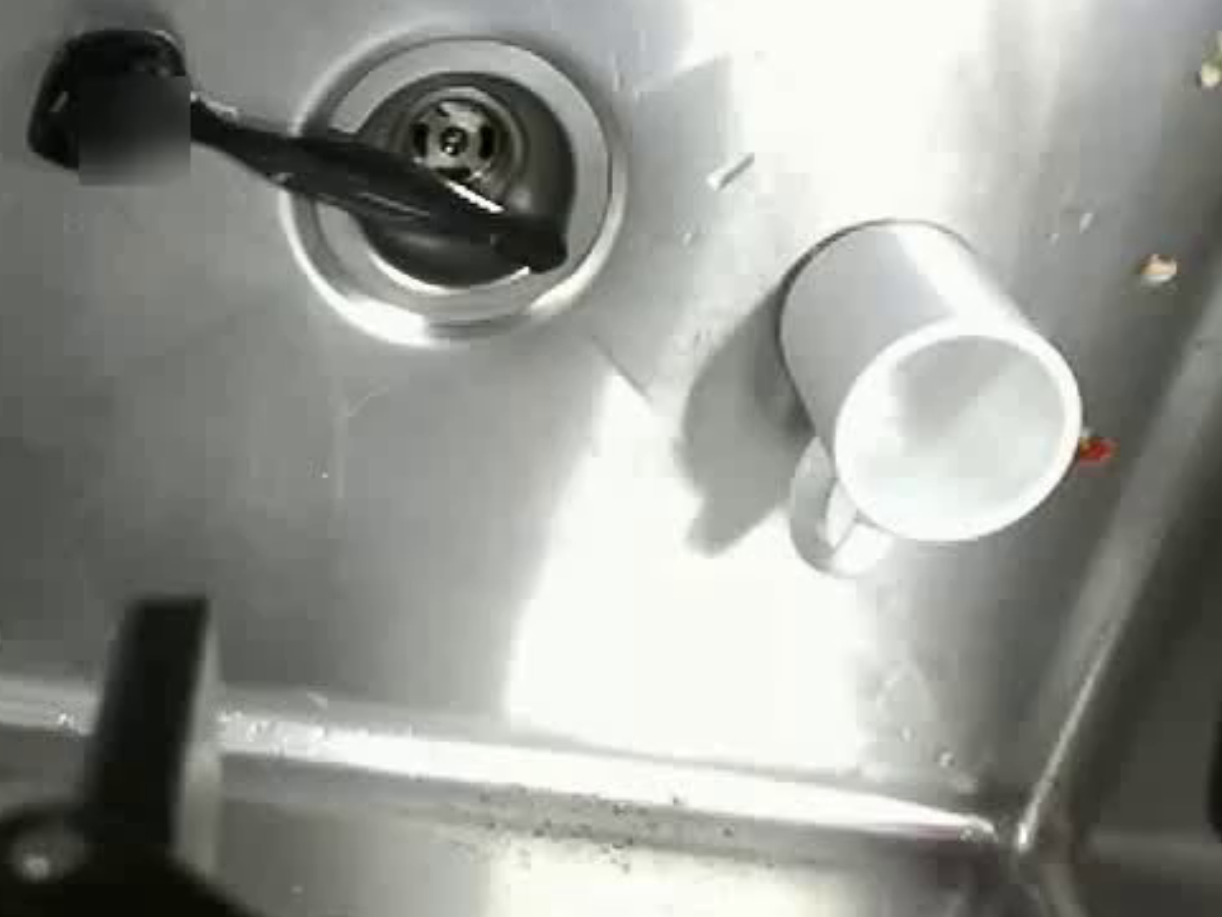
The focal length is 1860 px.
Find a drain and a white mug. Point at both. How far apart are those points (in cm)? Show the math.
Drain: at (466, 105), depth ≈ 68.8 cm
White mug: at (941, 389), depth ≈ 67.4 cm
Offset in the image plane ≈ 20.1 cm
Depth offset = 68.8 - 67.4 = 1.4 cm
Distance = √(offset in the image plane² + depth offset²) = √(20.1² + 1.4²) = 20.1 cm
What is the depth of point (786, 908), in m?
0.827
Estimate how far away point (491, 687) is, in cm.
81.1
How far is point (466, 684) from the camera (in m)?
0.810
